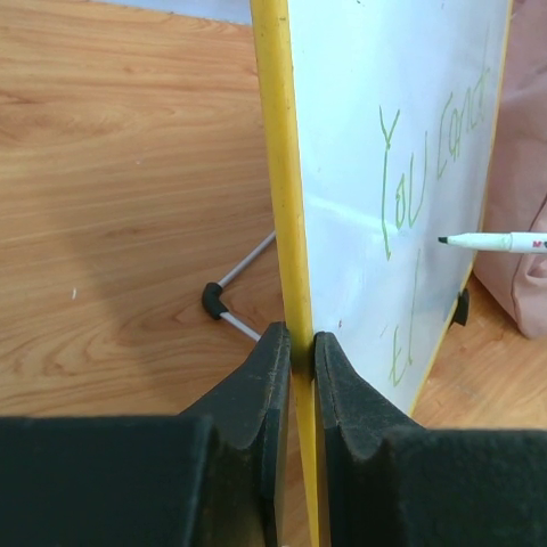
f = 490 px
Gripper tips nearest to the whiteboard seen at (x=398, y=62) or the white marker seen at (x=519, y=242)?
Answer:
whiteboard
